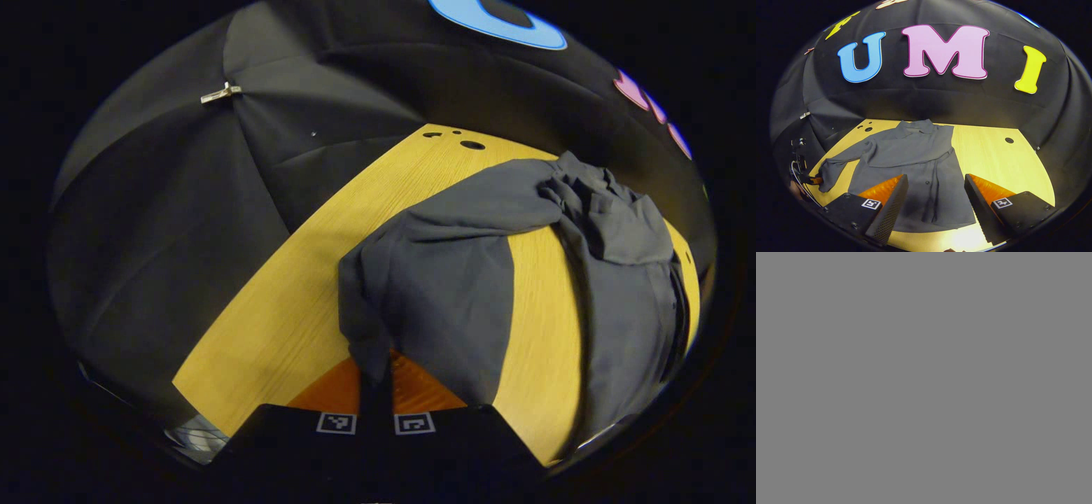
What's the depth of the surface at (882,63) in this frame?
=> Somewhere near 425 millimeters.
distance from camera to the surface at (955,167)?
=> Looks like 375 millimeters.
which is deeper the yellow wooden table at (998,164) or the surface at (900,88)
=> Probably the surface at (900,88).
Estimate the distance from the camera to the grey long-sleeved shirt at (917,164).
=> The depth is 404 millimeters.
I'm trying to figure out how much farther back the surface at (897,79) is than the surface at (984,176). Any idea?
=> 155 millimeters farther.
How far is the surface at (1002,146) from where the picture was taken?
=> 453 millimeters, roughly.
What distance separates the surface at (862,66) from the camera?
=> Around 430 millimeters.
